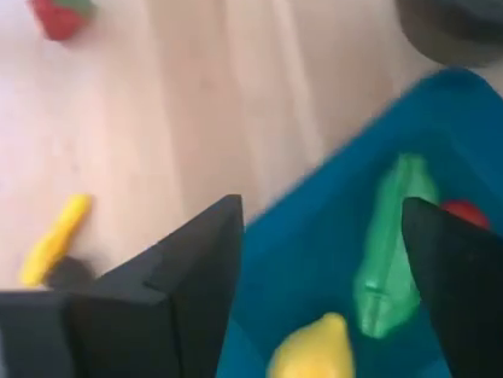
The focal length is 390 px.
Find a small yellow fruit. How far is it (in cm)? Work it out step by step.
Pixel: (313, 355)
Opposite edges: (281, 345), (349, 345)
Size in pixels = 349 - 281 = 68 px
Real size ≈ 3.5 cm
Distance from the camera = focal length × real size / size in pixels = 390 × 3.5 / 68 = 20.1 cm
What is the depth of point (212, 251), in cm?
8.0
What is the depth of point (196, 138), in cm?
25.7
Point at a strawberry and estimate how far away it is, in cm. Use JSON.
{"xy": [60, 4], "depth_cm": 25.7}
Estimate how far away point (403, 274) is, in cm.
19.9
